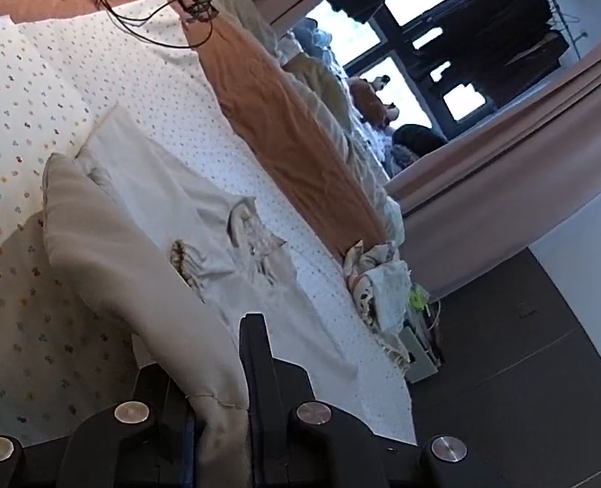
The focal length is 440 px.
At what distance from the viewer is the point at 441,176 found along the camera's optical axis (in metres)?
2.009

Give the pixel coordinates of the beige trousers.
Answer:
(137, 259)

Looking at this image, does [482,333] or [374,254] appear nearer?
[374,254]

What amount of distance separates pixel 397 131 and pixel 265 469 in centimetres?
267.8

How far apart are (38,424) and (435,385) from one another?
2.124 m

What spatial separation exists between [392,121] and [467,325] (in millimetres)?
1371

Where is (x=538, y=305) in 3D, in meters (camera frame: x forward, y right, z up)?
(2.059, 1.255, -0.331)

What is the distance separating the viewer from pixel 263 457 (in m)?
0.074

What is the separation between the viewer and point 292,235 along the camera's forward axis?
102.9 cm

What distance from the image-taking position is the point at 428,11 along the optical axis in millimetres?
2469

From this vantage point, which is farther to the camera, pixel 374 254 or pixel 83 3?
pixel 374 254

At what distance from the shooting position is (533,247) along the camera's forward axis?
2.324 meters

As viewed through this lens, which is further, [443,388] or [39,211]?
[443,388]

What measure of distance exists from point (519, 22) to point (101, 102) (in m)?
2.373

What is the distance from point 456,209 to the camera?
6.922 ft

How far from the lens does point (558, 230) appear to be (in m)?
2.289

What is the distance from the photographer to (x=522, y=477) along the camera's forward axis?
1501mm

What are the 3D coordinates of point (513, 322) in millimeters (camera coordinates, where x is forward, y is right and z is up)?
(2093, 1115, -411)
